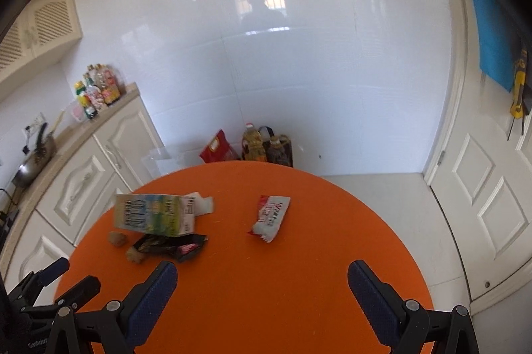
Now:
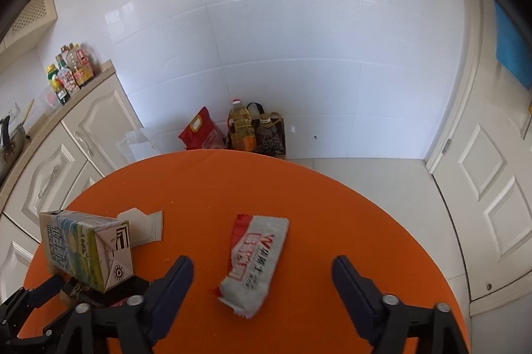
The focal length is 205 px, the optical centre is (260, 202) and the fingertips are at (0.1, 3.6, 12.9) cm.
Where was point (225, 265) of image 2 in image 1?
[255, 220]
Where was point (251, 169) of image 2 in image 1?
[268, 171]
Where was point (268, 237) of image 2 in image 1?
[279, 204]
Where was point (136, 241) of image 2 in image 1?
[197, 211]
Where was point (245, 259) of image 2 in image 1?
[267, 212]
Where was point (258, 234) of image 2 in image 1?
[273, 203]
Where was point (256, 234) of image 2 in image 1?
[272, 203]
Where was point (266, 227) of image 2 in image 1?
[277, 200]
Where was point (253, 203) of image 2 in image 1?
[271, 192]
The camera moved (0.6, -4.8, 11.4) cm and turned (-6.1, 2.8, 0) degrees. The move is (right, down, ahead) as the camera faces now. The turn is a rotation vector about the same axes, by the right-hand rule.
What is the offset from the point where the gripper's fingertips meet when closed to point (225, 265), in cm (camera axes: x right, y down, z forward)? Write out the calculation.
Same point in image 1: (255, 220)
Lens distortion: small
With the camera's turn undone = (255, 220) rotated by (6.1, -2.8, 0) degrees = (245, 198)
Shift in y = 198 − 265 = -67 px
Pixels from centre = 198 − 202 = -4 px
Depth = (focal length × move down − pixels from centre × move ahead) / shift = (205 × (-4.8) − (-4) × 11.4) / (-67) = (-984 − (-45.6)) / (-67) = -938.4 / (-67) = 14.0 cm
Right of the camera ≈ -2.5 cm
Down from the camera ≈ 4.5 cm
From the fingertips = (right, down, depth) − fingertips = (-2.5, 4.5, 14.0) − (0.1, 3.6, 12.9) = (-2.6, 0.9, 1.1) cm
Between the fingers? maybe
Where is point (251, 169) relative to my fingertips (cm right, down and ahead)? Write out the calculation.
Same point in image 1: (268, 171)
Lens distortion: small
With the camera's turn undone = (268, 171) rotated by (6.1, -2.8, 0) degrees = (258, 148)
Shift in y = 148 − 169 = -21 px
Pixels from centre = 148 − 202 = -54 px
Depth = (focal length × move down − pixels from centre × move ahead) / shift = (205 × (-4.8) − (-54) × 11.4) / (-21) = (-984 − (-615.6)) / (-21) = -368.4 / (-21) = 17.5 cm
Right of the camera = (x − centre x) × depth / focal length = (251 − 260) × 17.5 / 205 = -0.8 cm
Down from the camera = (y − centre y) × depth / focal length = (169 − 202) × 17.5 / 205 = -2.8 cm
From the fingertips = (right, down, depth) − fingertips = (-0.8, -2.8, 17.5) − (0.1, 3.6, 12.9) = (-0.9, -6.4, 4.6) cm
Between the fingers? no
